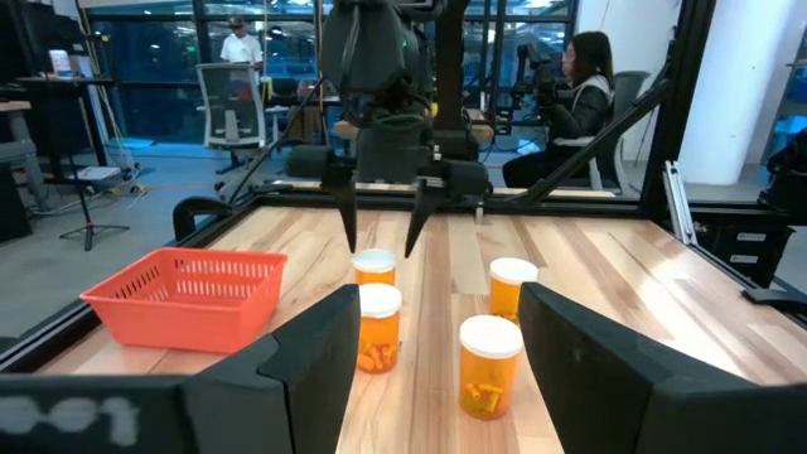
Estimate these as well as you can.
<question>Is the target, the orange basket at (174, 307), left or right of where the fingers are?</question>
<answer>left</answer>
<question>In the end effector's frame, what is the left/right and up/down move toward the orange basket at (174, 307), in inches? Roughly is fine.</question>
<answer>left by 8 in, down by 5 in</answer>
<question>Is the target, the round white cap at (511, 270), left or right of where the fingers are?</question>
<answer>right</answer>
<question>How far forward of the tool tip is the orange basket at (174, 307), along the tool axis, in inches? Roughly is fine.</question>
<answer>8 in</answer>
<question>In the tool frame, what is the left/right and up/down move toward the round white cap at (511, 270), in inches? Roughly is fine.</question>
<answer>right by 4 in, down by 4 in</answer>
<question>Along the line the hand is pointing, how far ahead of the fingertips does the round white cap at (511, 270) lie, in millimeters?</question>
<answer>259 mm</answer>
